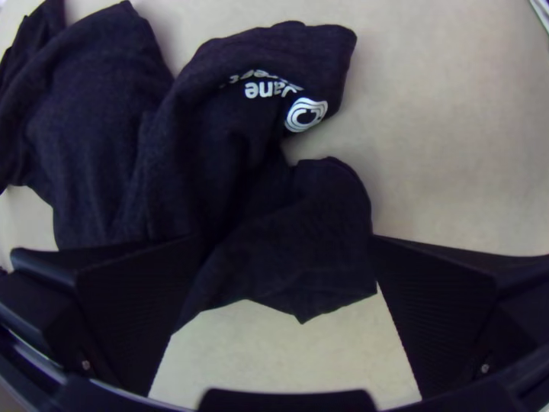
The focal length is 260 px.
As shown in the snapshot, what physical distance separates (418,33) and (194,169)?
0.17 meters

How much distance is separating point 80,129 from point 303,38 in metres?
0.15

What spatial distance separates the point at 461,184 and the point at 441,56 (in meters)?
0.09

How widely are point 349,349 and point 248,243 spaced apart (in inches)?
5.40

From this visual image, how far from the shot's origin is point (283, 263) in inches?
5.18

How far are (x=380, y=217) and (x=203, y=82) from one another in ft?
0.44

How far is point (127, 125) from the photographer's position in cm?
13.5

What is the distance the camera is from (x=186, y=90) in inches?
4.19

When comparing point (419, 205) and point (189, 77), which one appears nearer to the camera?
point (189, 77)

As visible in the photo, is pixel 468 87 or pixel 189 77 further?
pixel 468 87

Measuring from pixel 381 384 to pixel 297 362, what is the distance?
3.46 inches

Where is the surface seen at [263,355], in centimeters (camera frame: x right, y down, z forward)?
(-1.1, 12.9, 19.9)

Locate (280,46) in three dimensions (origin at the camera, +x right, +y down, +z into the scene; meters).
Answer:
(0.002, -0.078, 0.111)

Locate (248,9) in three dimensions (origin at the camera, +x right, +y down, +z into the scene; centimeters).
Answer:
(-2.0, -13.7, 14.7)

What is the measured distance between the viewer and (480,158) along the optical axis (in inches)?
5.62

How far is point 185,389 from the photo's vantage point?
0.23 meters

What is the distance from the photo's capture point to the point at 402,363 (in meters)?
0.18

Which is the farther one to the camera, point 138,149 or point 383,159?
point 383,159

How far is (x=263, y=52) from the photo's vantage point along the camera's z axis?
0.339 feet

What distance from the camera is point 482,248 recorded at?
0.508 feet

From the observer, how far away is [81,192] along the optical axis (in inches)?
5.07
